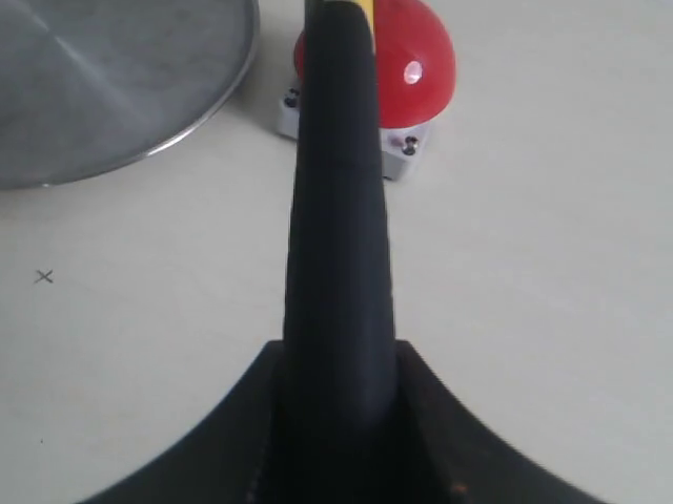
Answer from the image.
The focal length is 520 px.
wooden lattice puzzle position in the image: no wooden lattice puzzle in view
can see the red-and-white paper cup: 0
viewer distance to the red button near (415,64) (centimetres): 26.7
pixel (21,201) range from camera (centimetres): 27.3
estimated depth of pixel (595,460) (centimetres): 23.3
